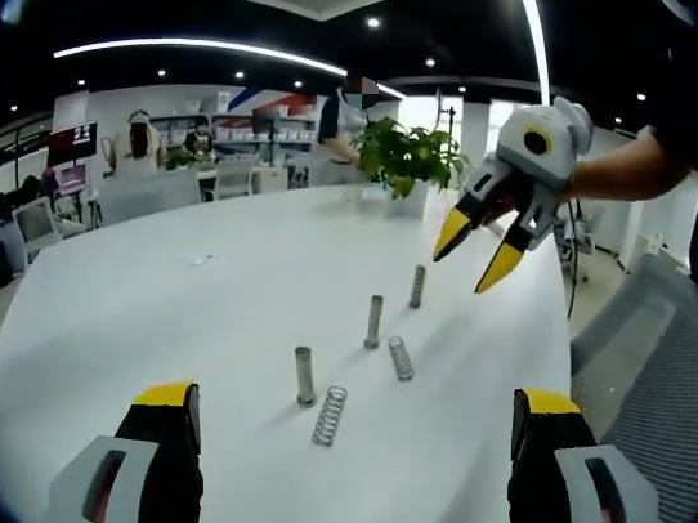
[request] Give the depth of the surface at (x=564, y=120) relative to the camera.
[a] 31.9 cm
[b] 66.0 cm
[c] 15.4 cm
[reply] c
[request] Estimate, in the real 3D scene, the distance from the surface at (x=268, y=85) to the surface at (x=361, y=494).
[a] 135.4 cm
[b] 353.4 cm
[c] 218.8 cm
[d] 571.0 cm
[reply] d
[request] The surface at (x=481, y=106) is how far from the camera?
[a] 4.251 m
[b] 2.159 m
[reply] a
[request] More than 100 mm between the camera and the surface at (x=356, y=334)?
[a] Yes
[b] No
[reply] a
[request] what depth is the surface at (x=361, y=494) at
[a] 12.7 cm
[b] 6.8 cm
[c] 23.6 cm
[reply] a
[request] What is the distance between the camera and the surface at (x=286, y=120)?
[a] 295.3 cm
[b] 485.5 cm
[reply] b
